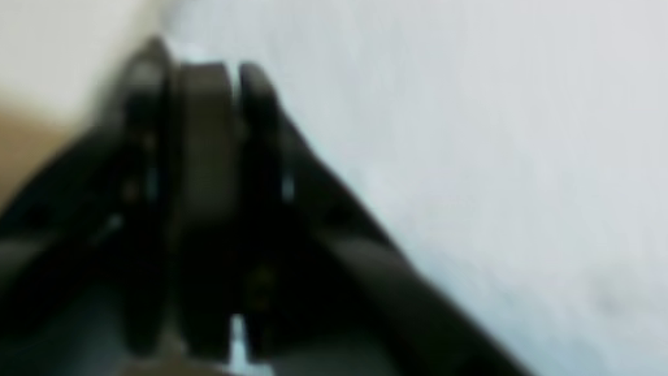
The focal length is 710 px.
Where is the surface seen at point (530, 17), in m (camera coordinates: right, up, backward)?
(0.088, 0.079, -0.345)

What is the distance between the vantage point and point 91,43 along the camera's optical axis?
215 mm

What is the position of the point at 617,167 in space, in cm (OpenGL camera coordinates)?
(12.0, 1.0, -33.8)

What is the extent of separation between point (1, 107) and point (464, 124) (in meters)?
0.178

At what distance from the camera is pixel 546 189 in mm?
307

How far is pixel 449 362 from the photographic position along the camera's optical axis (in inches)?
2.70

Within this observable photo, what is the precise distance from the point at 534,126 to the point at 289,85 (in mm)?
118

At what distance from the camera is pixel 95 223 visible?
82 millimetres

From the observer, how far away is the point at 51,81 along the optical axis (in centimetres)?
20.3

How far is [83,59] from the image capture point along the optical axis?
0.212m

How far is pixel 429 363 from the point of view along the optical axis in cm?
6.8

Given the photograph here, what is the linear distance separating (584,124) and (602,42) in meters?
0.058

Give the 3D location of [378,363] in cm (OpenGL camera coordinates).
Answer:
(0.4, -1.7, -7.1)

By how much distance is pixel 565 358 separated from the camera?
27.8 cm

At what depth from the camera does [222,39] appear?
24.3cm
